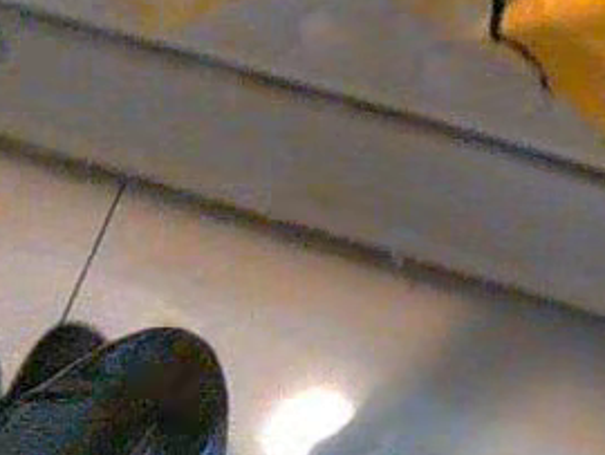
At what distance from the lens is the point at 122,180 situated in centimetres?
80.5

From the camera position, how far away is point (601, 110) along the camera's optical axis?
34.8cm

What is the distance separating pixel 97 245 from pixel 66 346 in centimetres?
9.4

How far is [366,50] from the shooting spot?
468mm

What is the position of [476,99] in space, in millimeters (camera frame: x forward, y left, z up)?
(467, -91, 66)

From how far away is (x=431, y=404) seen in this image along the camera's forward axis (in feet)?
2.30

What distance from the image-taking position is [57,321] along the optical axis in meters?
0.77

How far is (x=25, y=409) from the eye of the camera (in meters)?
0.08

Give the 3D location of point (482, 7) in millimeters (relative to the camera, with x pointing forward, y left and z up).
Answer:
(333, -67, 81)

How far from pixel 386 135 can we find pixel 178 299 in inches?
11.51

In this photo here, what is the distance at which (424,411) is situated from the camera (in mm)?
701

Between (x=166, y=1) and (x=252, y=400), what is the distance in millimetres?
491

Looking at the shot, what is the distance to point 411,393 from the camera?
0.71 metres

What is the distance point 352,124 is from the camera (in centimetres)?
55.1

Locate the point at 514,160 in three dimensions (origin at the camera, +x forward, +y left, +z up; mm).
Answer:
(509, -121, 38)
